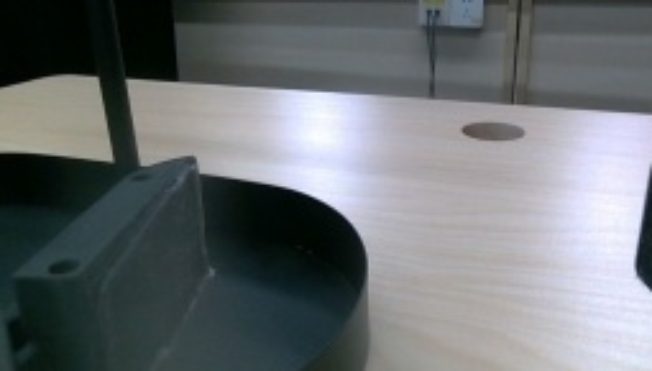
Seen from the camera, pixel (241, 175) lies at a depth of 37.7 centimeters.
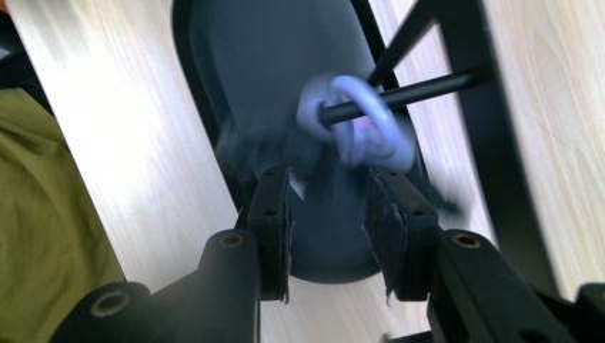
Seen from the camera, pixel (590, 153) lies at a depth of 25.4 centimeters.
